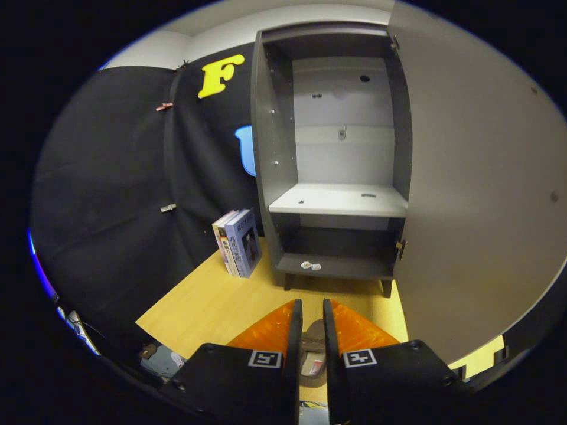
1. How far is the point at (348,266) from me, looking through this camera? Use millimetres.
Around 480 mm
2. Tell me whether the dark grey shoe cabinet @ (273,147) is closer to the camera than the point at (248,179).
Yes
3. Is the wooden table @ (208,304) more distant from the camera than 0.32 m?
Yes
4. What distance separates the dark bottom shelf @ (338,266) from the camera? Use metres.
Around 0.49 m
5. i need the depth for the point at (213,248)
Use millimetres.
Around 1086 mm
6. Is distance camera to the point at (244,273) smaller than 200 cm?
Yes
